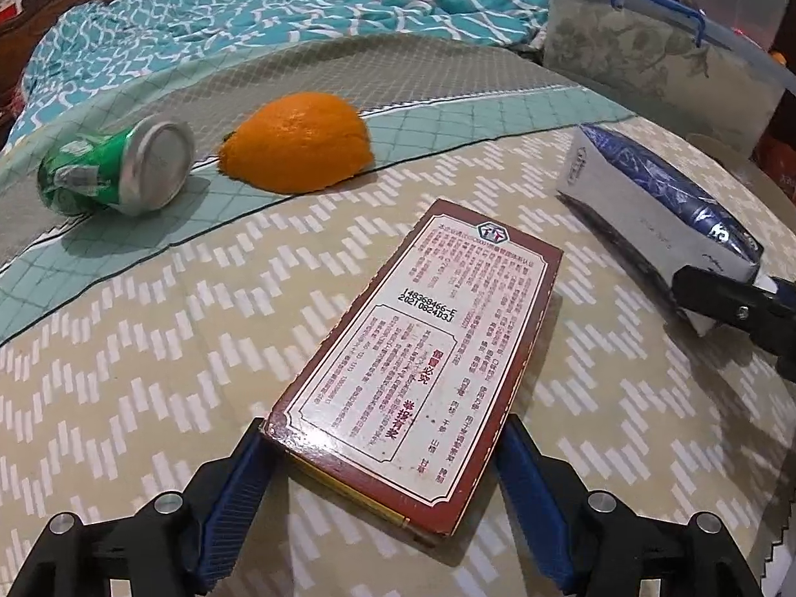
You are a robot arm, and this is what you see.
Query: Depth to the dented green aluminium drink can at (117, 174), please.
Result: I'd say 15.3 centimeters.
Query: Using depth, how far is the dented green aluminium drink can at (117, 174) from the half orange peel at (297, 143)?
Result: About 9.8 centimeters apart.
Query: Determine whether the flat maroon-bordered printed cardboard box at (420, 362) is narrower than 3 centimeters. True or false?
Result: false
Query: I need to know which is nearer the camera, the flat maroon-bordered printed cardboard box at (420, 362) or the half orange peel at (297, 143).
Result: The flat maroon-bordered printed cardboard box is in front.
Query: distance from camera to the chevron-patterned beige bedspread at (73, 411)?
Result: 12.2 centimeters.
